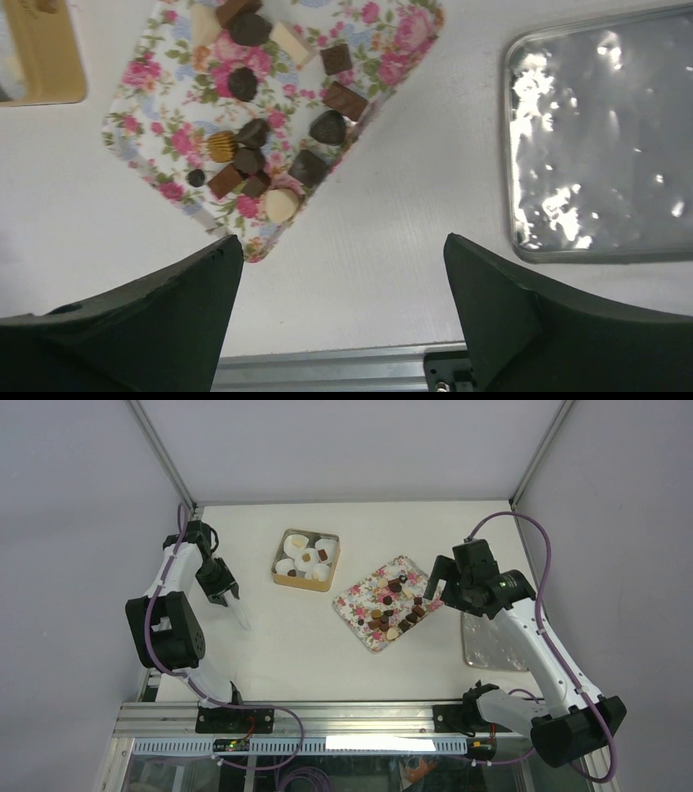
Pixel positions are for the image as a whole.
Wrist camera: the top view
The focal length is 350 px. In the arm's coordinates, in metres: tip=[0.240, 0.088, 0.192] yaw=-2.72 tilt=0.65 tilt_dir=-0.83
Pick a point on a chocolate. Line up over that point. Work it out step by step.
Chocolate: pixel (328, 126)
Going straight down, the gripper lands at: (391, 166)
Gap right in the picture ≈ -0.052 m
Gap up in the picture ≈ 0.036 m
Picture right, in the arm's axes = (cos(yaw), sin(yaw)) = (cos(-2.72), sin(-2.72)) = (-0.912, -0.409)
Picture up, in the arm's axes = (-sin(yaw), cos(yaw)) = (0.409, -0.912)
Move = gap right · picture right + gap up · picture up = -0.052 · (-0.912, -0.409) + 0.036 · (0.409, -0.912) = (0.062, -0.012) m
Target = tip + move = (0.240, 0.088) + (0.062, -0.012) = (0.302, 0.076) m
Distance to move = √(0.062² + (-0.012)²) = 0.063 m
Lined up already (within 0.02 m)? 0.063 ≥ 0.02, so no
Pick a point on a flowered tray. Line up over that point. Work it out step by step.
Flowered tray: pixel (156, 70)
Going straight down, the gripper lands at: (391, 166)
Gap right in the picture ≈ -0.227 m
Gap up in the picture ≈ 0.088 m
Picture right, in the arm's axes = (cos(yaw), sin(yaw)) = (cos(-2.72), sin(-2.72)) = (-0.912, -0.409)
Picture up, in the arm's axes = (-sin(yaw), cos(yaw)) = (0.409, -0.912)
Move = gap right · picture right + gap up · picture up = -0.227 · (-0.912, -0.409) + 0.088 · (0.409, -0.912) = (0.243, 0.013) m
Target = tip + move = (0.240, 0.088) + (0.243, 0.013) = (0.483, 0.101) m
Distance to move = √(0.243² + 0.013²) = 0.243 m
Lined up already (within 0.02 m)? 0.243 ≥ 0.02, so no
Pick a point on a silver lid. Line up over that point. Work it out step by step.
Silver lid: pixel (600, 139)
Going straight down, the gripper lands at: (391, 166)
Gap right in the picture ≈ 0.163 m
Gap up in the picture ≈ 0.029 m
Picture right, in the arm's axes = (cos(yaw), sin(yaw)) = (cos(-2.72), sin(-2.72)) = (-0.912, -0.409)
Picture up, in the arm's axes = (-sin(yaw), cos(yaw)) = (0.409, -0.912)
Move = gap right · picture right + gap up · picture up = 0.163 · (-0.912, -0.409) + 0.029 · (0.409, -0.912) = (-0.137, -0.093) m
Target = tip + move = (0.240, 0.088) + (-0.137, -0.093) = (0.103, -0.005) m
Distance to move = √((-0.137)² + (-0.093)²) = 0.166 m
Lined up already (within 0.02 m)? 0.166 ≥ 0.02, so no
